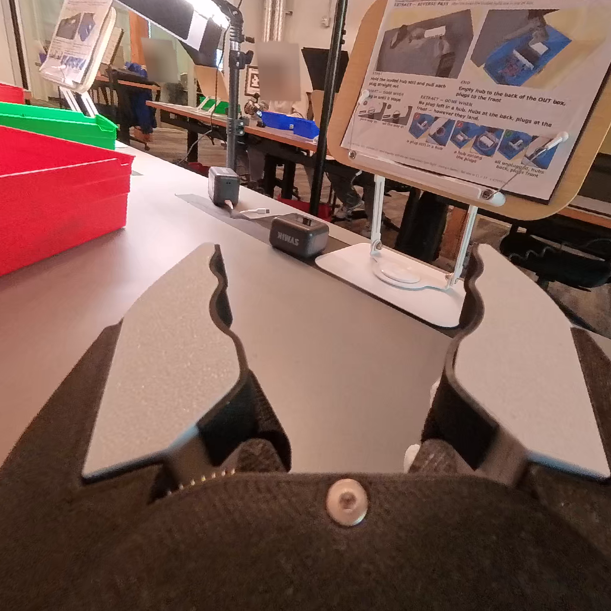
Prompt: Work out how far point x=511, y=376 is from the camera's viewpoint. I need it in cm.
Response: About 7.1 centimetres.

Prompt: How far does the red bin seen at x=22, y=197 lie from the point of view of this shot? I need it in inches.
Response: It's roughly 14.1 inches from the lens.

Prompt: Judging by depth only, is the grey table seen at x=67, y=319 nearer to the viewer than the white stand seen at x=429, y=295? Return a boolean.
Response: True

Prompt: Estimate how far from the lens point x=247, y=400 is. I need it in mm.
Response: The camera is 79 millimetres from point x=247, y=400.

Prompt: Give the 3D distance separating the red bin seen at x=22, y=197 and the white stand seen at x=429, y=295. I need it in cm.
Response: Roughly 46.4 centimetres in a straight line.

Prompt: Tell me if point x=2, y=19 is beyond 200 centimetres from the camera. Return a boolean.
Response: True

